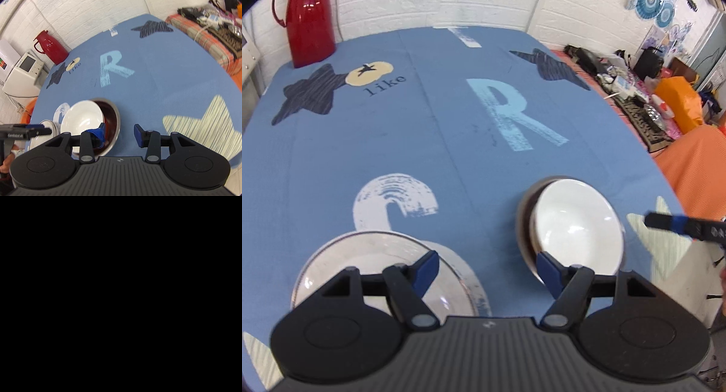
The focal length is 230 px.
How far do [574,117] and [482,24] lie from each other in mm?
523

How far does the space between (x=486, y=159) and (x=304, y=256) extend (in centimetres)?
27.1

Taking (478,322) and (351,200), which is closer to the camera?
(478,322)

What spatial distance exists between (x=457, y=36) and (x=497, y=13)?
22.1 centimetres

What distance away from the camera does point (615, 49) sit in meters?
0.898

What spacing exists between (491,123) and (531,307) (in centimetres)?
27.5

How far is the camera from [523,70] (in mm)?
473

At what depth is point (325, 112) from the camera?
0.291 metres

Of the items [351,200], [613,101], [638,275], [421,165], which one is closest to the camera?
[638,275]

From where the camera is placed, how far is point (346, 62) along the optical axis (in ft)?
1.227

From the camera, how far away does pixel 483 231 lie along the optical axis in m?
0.258

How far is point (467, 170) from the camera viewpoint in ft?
0.963

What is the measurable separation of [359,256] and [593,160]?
14.65 inches

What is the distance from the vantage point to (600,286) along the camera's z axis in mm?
88

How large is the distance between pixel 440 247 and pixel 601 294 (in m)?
0.183

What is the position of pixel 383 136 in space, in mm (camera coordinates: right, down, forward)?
(-157, -93, 291)

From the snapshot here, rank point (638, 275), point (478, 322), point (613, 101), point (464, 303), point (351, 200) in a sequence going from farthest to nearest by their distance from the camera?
point (613, 101) > point (351, 200) > point (464, 303) > point (638, 275) > point (478, 322)

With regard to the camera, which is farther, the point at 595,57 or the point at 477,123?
the point at 595,57

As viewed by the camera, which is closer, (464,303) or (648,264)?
(464,303)

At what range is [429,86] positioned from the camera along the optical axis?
0.367 metres

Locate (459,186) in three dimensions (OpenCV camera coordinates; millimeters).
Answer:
(-40, -17, 279)

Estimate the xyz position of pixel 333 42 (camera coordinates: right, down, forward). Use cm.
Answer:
(-43.0, -42.8, 37.9)

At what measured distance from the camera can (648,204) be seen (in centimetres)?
35.4
